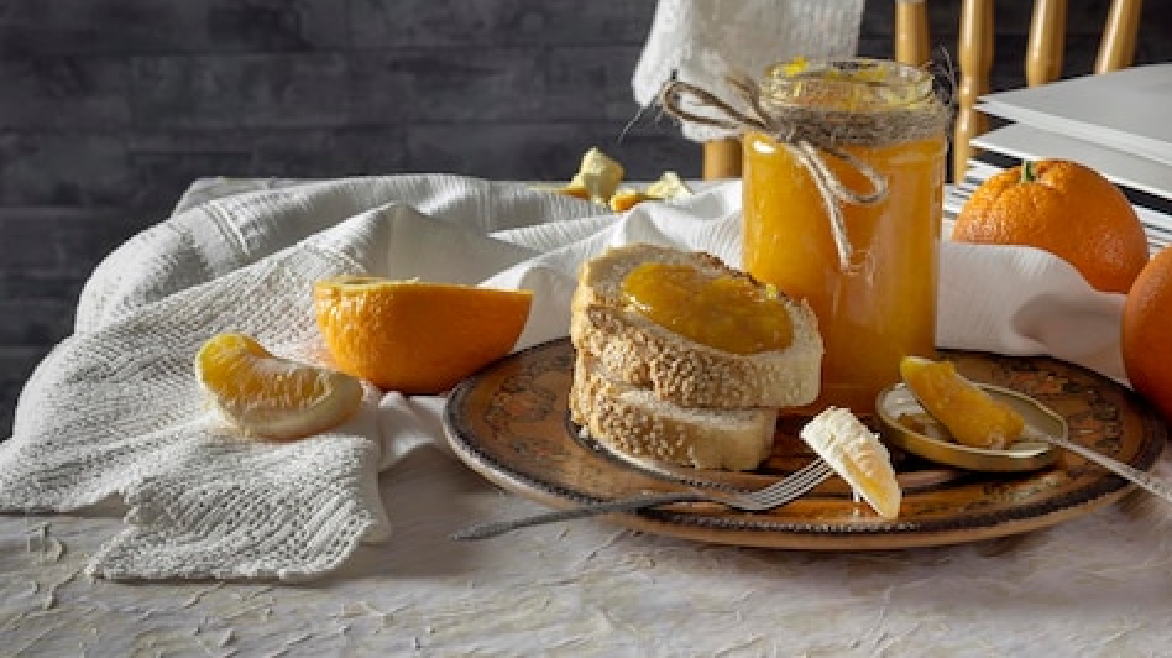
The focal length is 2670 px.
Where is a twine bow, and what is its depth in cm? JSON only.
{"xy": [797, 139], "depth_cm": 98.9}
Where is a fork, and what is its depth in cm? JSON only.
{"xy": [671, 495], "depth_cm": 91.2}
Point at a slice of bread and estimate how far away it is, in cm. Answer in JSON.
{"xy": [681, 352], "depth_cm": 95.0}
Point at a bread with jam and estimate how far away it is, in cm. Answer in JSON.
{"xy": [686, 357], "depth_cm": 94.8}
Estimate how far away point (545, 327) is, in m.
1.104
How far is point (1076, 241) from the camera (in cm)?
111.8
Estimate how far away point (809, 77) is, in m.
1.006
